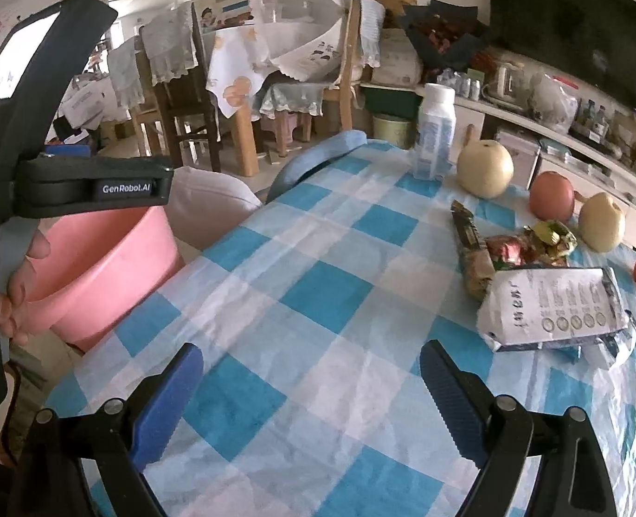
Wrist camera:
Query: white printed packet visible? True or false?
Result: True
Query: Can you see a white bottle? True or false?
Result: True
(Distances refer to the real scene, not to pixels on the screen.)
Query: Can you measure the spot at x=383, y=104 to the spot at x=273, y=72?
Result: 59 cm
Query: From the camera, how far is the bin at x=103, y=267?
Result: 17 cm
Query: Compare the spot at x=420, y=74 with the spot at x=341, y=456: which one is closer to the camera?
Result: The spot at x=341, y=456
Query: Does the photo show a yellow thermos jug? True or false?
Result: False
